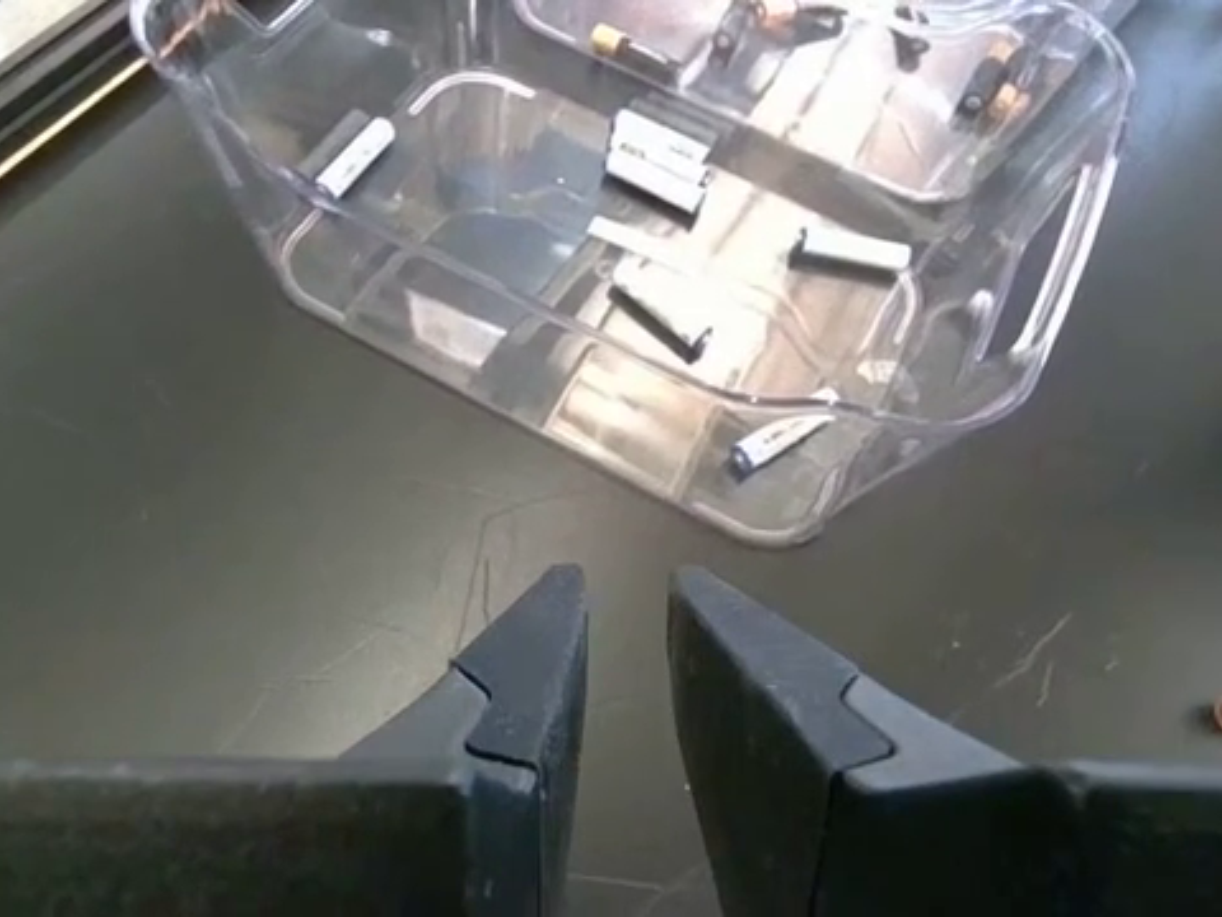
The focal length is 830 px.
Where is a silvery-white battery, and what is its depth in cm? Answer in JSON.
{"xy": [828, 243], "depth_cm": 31.9}
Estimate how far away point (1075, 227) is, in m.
0.212
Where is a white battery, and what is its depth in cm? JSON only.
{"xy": [630, 169], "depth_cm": 32.9}
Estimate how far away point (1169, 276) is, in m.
0.333
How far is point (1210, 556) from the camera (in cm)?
27.9
